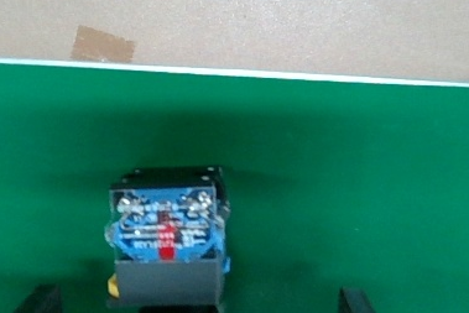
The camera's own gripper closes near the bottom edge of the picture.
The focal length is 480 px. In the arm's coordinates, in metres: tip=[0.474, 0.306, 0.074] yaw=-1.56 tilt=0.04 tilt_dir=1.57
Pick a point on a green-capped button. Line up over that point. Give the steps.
Green-capped button: at (166, 249)
Where the gripper would land: (204, 301)
Gap right in the image ≈ -0.008 m
Gap up in the image ≈ 0.027 m
Image right, in the arm's axes = (cos(yaw), sin(yaw)) = (cos(-1.56), sin(-1.56)) = (0.011, -1.000)
Image up, in the arm's axes = (-sin(yaw), cos(yaw)) = (1.000, 0.011)
Move = gap right * image right + gap up * image up = -0.008 * (0.011, -1.000) + 0.027 * (1.000, 0.011) = (0.027, 0.008) m
Target = tip + move = (0.474, 0.306) + (0.027, 0.008) = (0.501, 0.314) m
Length of the move = sqrt(0.027^2 + 0.008^2) = 0.028 m
Lined up already (within 0.02 m)? 0.028 >= 0.02, so no
